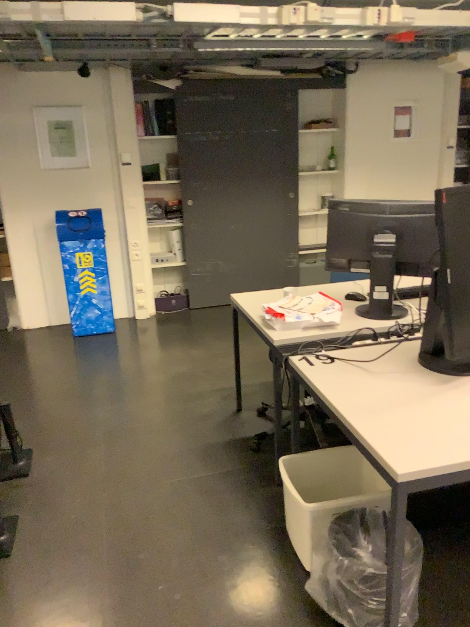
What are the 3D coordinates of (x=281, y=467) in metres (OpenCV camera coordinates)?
(0.19, 0.64, 2.07)

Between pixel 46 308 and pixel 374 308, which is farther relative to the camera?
pixel 46 308

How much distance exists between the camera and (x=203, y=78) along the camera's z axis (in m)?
4.66

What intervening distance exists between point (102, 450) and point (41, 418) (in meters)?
0.60

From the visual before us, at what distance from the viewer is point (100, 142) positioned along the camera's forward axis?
4.55 m

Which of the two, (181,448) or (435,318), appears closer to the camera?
(435,318)

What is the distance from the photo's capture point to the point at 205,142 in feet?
15.8

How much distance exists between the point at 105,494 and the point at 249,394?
124 centimetres

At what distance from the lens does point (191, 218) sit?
194 inches

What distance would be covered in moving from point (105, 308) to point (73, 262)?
0.48 metres

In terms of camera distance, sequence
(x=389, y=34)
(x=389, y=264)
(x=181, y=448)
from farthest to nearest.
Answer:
(x=389, y=34) > (x=181, y=448) > (x=389, y=264)

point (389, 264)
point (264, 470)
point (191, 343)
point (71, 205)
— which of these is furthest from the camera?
point (71, 205)

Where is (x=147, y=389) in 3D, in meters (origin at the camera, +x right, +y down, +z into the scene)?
(-0.58, 0.55, 3.47)

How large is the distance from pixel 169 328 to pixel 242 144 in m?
1.86

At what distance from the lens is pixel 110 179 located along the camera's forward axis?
15.3 ft

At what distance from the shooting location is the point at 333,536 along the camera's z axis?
1775 mm

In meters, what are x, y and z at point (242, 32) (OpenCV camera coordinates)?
(0.05, -1.55, 2.93)

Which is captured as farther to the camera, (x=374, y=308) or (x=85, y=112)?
(x=85, y=112)

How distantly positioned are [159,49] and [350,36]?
1.19m

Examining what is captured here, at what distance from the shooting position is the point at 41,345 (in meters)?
4.35

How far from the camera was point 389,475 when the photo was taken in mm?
1286

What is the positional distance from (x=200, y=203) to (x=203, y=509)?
3254 millimetres

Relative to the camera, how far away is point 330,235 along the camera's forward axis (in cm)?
254
